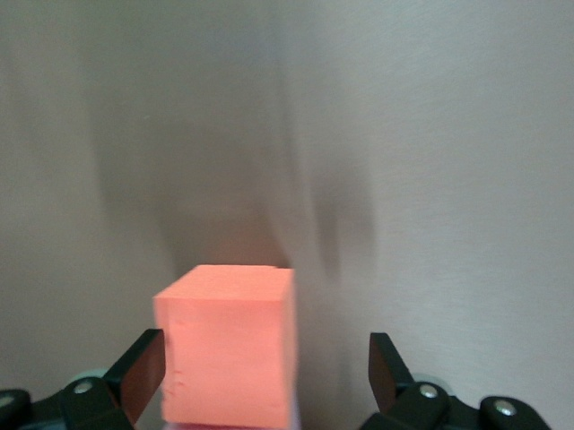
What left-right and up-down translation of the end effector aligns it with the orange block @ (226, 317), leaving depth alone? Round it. left by 2cm, up by 2cm
